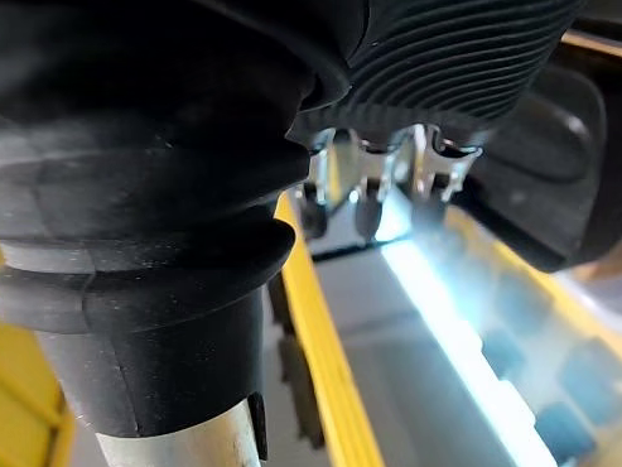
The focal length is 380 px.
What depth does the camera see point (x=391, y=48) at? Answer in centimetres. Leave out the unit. 7.4
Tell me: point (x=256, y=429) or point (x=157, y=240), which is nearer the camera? point (x=157, y=240)
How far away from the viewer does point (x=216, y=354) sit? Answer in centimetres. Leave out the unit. 6.8
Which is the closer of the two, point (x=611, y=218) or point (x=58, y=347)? point (x=58, y=347)
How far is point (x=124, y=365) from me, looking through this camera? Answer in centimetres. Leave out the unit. 6.3
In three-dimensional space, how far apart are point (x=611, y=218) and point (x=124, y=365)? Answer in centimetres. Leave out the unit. 31.8
